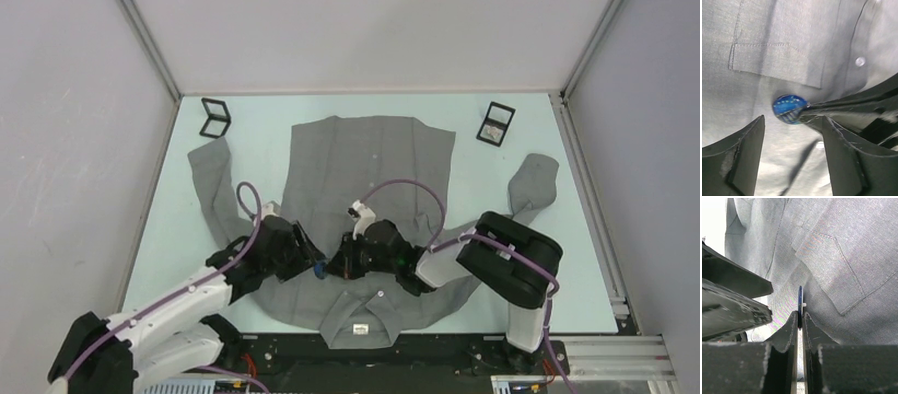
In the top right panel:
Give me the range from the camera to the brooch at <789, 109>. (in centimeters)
About 16.7 centimeters from the camera.
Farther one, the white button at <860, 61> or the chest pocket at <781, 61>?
The white button is further.
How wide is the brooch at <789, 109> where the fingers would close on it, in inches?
Around 1.2 inches across.
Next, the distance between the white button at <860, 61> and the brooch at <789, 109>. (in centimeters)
It's about 13.3 centimeters.
